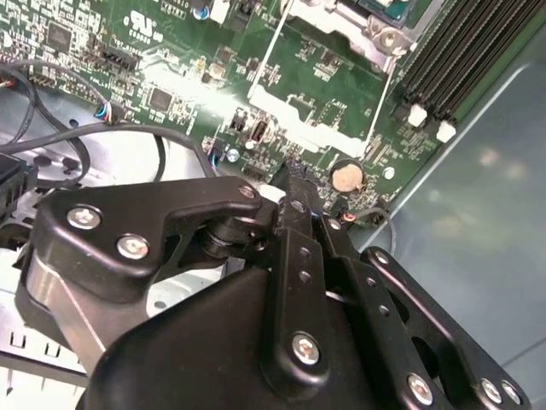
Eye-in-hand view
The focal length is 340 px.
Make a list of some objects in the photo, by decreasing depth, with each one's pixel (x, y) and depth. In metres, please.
black cable: [358, 214]; 0.216 m
black cable: [159, 140]; 0.214 m
black cable: [76, 143]; 0.198 m
black cable: [26, 120]; 0.193 m
green motherboard: [221, 75]; 0.186 m
black memory slot: [428, 54]; 0.178 m
black memory slot: [468, 38]; 0.174 m
black cable: [79, 79]; 0.173 m
black memory slot: [496, 27]; 0.170 m
black memory slot: [525, 15]; 0.167 m

